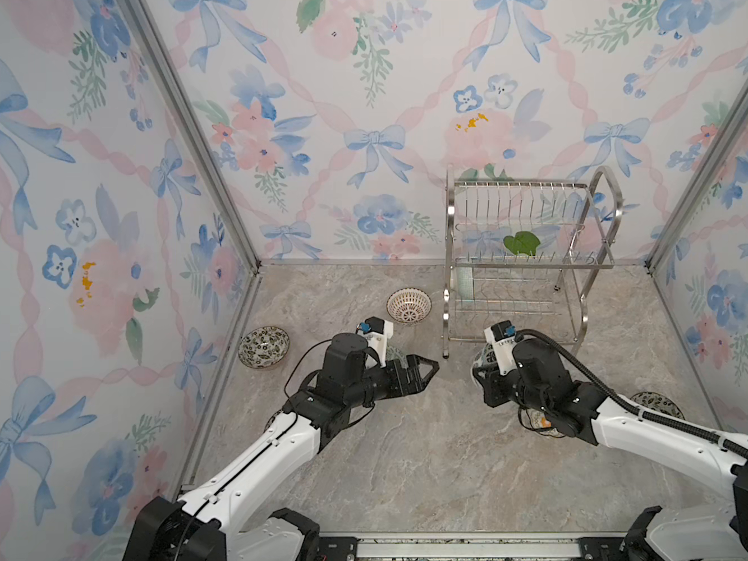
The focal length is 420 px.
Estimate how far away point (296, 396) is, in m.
0.612
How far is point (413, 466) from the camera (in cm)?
86.4
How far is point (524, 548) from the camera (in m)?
0.776
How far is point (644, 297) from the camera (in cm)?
115.4
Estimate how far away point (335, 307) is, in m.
1.130
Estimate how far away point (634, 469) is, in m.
0.863
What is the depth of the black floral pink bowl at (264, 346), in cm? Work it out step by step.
Actual span ≈ 12.2 cm
Edges: (245, 365), (282, 327)
Span in pixels = √((282 − 245)² + (365 − 327)²) = 53 px
Depth = focal length × actual span / span in pixels = 420 × 12.2 / 53 = 96.7 cm
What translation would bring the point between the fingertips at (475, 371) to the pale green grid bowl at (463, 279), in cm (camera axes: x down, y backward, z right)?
-19.8, -18.4, -0.9
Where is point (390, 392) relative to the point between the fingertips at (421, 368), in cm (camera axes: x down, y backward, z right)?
2.9, 8.7, -5.1
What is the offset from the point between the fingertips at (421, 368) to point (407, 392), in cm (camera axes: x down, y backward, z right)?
2.7, 9.9, -2.1
